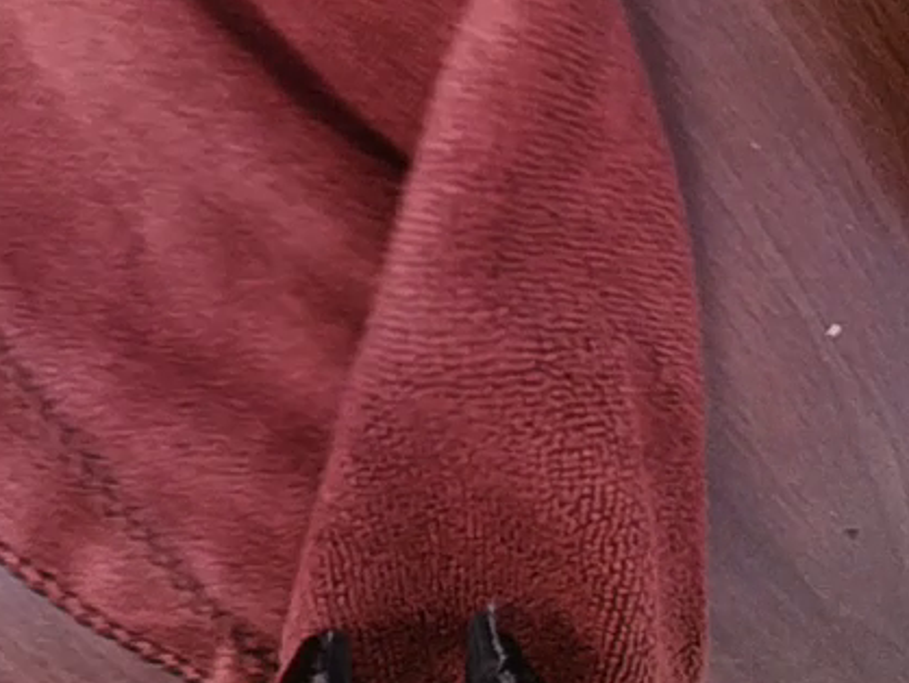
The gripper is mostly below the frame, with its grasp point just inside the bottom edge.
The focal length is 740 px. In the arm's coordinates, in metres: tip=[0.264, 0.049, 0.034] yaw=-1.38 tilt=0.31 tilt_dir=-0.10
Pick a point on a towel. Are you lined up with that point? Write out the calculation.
Towel: at (181, 166)
Spot straight below the gripper: (407, 654)
Gap right in the image ~ -0.030 m
Gap up in the image ~ 0.069 m
Image right, in the arm's axes = (cos(yaw), sin(yaw)) = (cos(-1.38), sin(-1.38)) = (0.190, -0.982)
Image up, in the arm's axes = (-sin(yaw), cos(yaw)) = (0.982, 0.190)
Move = gap right * image right + gap up * image up = -0.030 * (0.190, -0.982) + 0.069 * (0.982, 0.190) = (0.062, 0.043) m
Goal = tip + move = (0.264, 0.049) + (0.062, 0.043) = (0.326, 0.092) m
Distance to move = sqrt(0.062**2 + 0.043**2) = 0.075 m
Lined up (within 0.02 m)? 0.075 >= 0.02, so no
